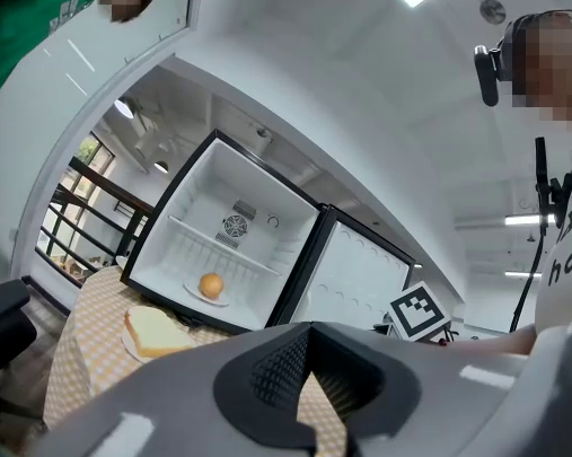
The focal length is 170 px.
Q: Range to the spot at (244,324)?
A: I'd estimate 0.4 m.
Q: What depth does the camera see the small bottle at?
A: I can't see the small bottle here.
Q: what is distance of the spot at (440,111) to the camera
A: About 1.5 m from the camera.
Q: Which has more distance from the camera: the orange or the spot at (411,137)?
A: The spot at (411,137) is deeper.
